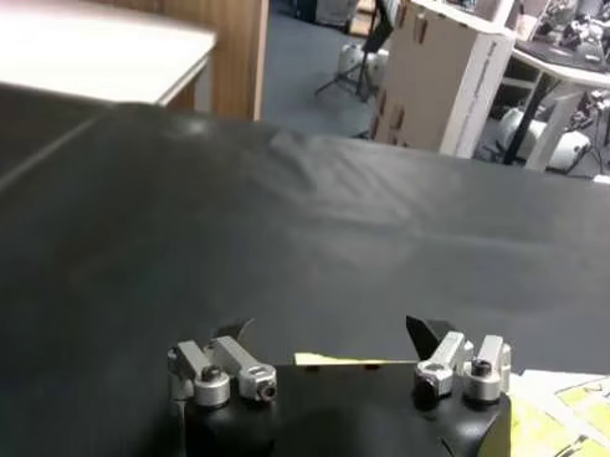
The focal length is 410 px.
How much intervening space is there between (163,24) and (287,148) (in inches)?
26.85

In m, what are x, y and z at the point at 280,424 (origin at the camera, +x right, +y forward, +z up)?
(-0.008, 0.140, -0.067)

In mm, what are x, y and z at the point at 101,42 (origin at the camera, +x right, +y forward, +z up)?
(-369, 745, 336)

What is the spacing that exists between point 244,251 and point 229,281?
3.5cm

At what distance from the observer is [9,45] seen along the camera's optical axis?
0.641 meters

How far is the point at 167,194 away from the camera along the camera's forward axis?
0.370 meters

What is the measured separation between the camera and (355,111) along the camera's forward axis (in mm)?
3154

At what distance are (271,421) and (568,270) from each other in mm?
344

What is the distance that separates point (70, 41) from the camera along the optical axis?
71.7 centimetres

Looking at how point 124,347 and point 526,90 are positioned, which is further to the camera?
point 526,90

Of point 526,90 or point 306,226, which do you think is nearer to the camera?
point 306,226

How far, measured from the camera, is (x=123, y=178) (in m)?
0.380

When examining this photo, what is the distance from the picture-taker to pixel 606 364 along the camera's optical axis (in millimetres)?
282

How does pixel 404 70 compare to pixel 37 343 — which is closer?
pixel 37 343

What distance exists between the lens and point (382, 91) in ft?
5.663

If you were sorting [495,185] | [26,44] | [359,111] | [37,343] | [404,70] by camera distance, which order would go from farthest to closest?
[359,111] > [404,70] > [26,44] > [495,185] > [37,343]

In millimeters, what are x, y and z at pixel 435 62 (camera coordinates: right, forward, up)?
(400, 1235, 507)

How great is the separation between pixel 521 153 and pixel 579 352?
2720 millimetres

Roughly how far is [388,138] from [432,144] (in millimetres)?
417

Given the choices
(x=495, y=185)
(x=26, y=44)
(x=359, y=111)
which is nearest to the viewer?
(x=495, y=185)

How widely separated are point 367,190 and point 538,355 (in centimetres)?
22.2

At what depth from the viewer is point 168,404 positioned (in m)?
0.215

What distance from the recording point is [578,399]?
0.228 meters
